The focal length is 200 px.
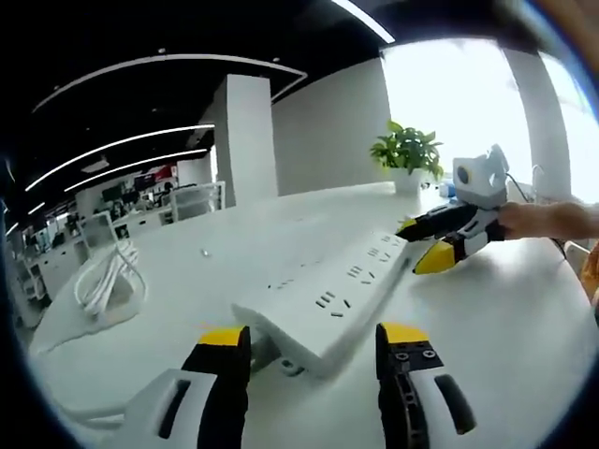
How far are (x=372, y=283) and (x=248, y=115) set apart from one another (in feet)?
9.85

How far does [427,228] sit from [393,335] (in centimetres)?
19.3

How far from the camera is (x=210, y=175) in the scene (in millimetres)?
4394

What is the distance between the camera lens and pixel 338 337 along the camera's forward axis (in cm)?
11.4

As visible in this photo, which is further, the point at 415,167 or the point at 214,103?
the point at 214,103

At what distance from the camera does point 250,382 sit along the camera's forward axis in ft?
0.32

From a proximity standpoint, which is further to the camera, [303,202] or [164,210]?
[164,210]

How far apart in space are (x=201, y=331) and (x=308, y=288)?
10.5 cm

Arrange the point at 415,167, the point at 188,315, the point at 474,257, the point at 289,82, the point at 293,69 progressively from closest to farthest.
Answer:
the point at 188,315 < the point at 474,257 < the point at 415,167 < the point at 293,69 < the point at 289,82

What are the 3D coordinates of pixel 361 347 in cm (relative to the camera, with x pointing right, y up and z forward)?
(3.7, -7.8, 11.8)

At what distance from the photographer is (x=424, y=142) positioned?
0.72 m

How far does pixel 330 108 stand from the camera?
7.936ft

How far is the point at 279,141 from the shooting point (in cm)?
334.6

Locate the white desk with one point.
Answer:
[524, 318]

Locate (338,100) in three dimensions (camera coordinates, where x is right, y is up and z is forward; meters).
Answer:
(0.422, 1.883, 2.288)

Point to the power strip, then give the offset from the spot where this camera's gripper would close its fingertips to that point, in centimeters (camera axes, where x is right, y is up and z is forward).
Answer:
(328,304), offset (1.6, 0.2, 0.7)

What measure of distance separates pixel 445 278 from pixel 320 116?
301.5 centimetres

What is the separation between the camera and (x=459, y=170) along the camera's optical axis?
0.20 meters

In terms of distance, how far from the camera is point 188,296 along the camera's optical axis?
0.649 ft

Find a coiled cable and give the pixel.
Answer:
[108,281]
